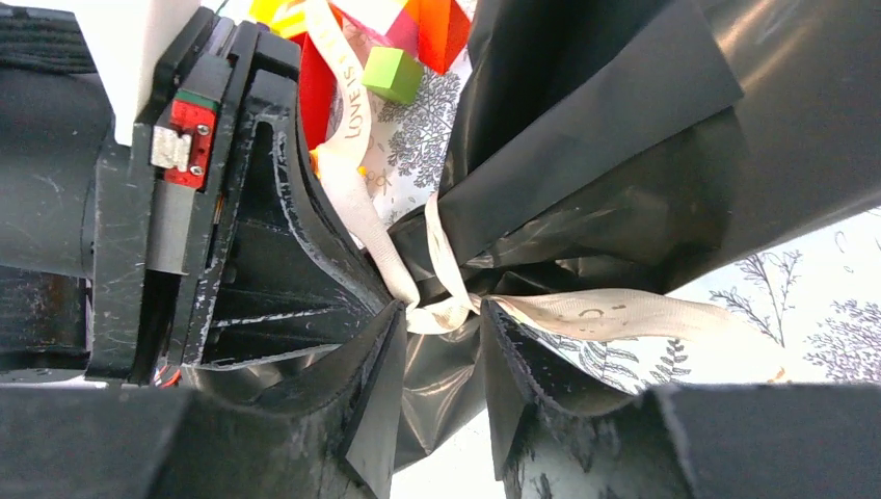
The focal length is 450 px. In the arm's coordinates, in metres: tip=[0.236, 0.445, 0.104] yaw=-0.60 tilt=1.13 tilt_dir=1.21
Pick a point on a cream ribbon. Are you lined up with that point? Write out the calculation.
Cream ribbon: pixel (597, 314)
Where the gripper would land if lowered straight down: (528, 321)
Offset right in the picture ≈ 0.045 m
Offset up in the picture ≈ -0.002 m
Picture right, in the arm's axes = (cos(yaw), sin(yaw)) = (cos(-0.60), sin(-0.60)) = (0.825, -0.565)
Picture up, in the arm's axes = (-sin(yaw), cos(yaw)) = (0.565, 0.825)
Move = offset right × picture right + offset up × picture up = 0.045 × (0.825, -0.565) + (-0.002) × (0.565, 0.825) = (0.036, -0.027) m
Goal = tip + move = (0.236, 0.445) + (0.036, -0.027) = (0.272, 0.418) m
Distance to move = √(0.036² + (-0.027)²) = 0.045 m
Lined up (within 0.02 m)? 0.045 ≥ 0.02, so no
